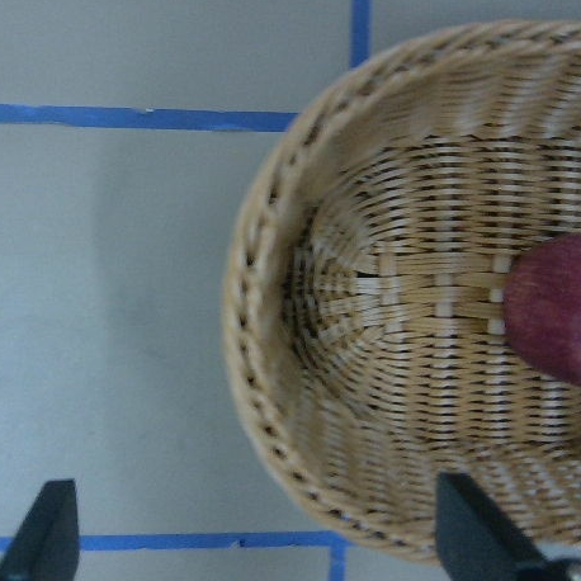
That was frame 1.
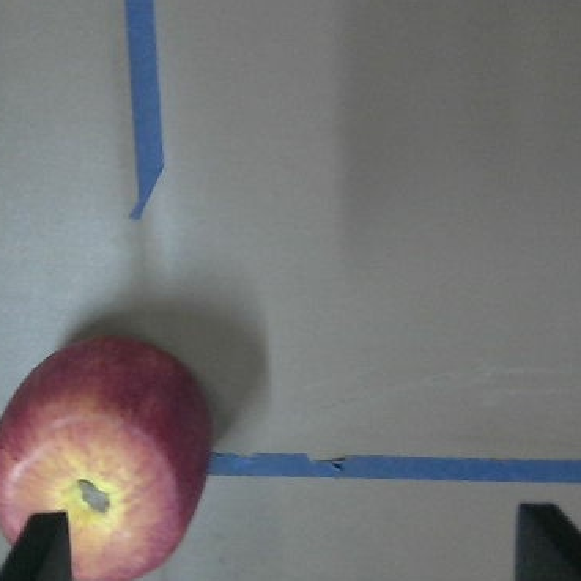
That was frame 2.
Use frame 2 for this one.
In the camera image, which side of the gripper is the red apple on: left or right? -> Left
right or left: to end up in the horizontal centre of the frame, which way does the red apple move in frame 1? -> Left
